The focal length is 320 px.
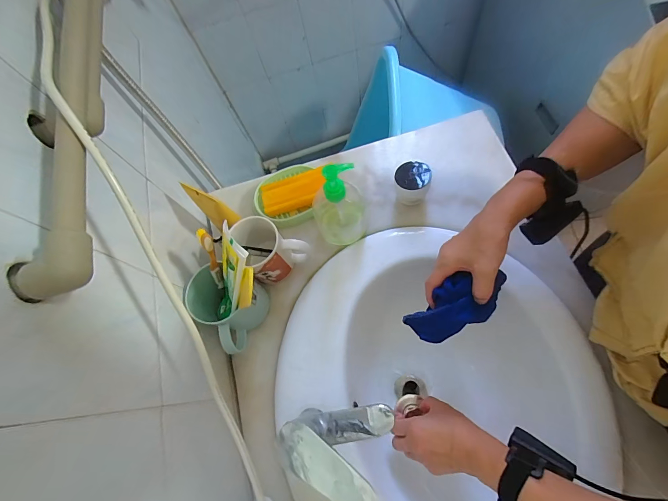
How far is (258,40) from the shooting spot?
1016mm

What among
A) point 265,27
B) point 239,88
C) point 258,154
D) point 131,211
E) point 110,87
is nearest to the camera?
point 131,211

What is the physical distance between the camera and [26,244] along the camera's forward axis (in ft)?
0.847

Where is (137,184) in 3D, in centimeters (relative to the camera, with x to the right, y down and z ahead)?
(-26.3, -8.8, 44.3)

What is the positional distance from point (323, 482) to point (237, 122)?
122.6 centimetres

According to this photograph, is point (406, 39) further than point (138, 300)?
Yes

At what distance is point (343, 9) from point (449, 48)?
439 millimetres

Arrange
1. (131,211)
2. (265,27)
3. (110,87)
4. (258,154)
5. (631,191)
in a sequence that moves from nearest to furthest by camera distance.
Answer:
(131,211), (631,191), (110,87), (265,27), (258,154)

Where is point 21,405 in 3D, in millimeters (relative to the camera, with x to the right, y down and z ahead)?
(-203, 101, 217)

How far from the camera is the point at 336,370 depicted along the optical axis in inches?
18.83

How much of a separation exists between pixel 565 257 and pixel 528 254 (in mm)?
52

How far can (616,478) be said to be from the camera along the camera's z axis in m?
0.415

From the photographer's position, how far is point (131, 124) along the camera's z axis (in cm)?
47.9

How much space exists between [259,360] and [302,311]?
0.342 feet

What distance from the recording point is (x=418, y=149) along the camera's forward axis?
60.2 cm

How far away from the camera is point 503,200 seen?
358 mm

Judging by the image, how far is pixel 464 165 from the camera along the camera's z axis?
0.582 meters

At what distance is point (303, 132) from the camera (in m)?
1.390

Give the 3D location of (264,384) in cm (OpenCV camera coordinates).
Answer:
(-10.8, 21.0, 50.8)

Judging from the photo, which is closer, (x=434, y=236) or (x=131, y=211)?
(x=131, y=211)

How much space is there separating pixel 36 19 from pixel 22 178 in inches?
7.62

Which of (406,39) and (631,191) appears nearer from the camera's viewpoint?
(631,191)

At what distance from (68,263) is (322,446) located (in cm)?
27.1
